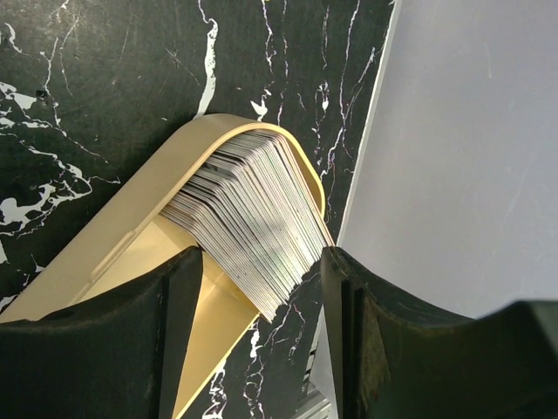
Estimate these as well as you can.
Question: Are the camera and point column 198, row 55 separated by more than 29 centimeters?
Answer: No

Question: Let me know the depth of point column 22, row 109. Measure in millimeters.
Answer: 132 millimeters

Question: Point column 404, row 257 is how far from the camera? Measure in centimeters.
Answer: 32.2 centimeters

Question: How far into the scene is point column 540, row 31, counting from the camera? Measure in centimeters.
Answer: 22.5 centimeters

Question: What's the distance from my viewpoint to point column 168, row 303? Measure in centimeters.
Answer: 9.3 centimeters

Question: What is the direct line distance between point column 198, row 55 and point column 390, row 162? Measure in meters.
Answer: 0.210 meters

